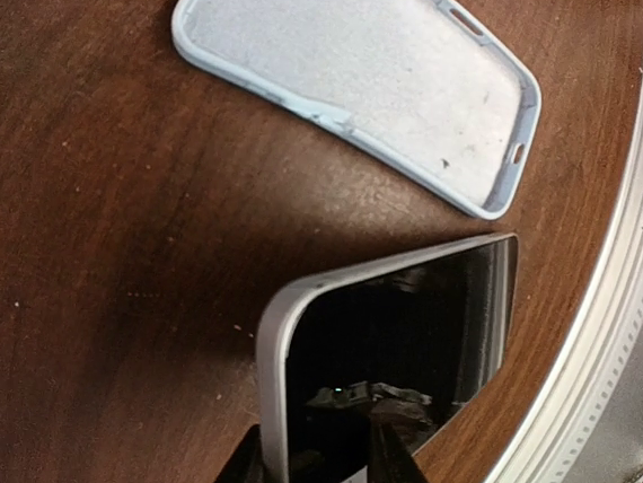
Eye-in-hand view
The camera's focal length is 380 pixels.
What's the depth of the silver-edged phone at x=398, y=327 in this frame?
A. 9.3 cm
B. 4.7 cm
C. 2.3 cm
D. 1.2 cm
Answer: A
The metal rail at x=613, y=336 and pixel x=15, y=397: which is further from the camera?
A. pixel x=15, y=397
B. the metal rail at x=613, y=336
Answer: B
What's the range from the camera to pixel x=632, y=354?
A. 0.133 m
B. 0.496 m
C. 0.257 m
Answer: C
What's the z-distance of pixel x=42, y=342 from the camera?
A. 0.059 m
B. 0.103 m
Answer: B
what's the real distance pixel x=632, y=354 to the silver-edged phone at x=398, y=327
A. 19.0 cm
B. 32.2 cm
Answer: B
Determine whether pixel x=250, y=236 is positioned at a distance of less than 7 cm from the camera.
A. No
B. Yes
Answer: A
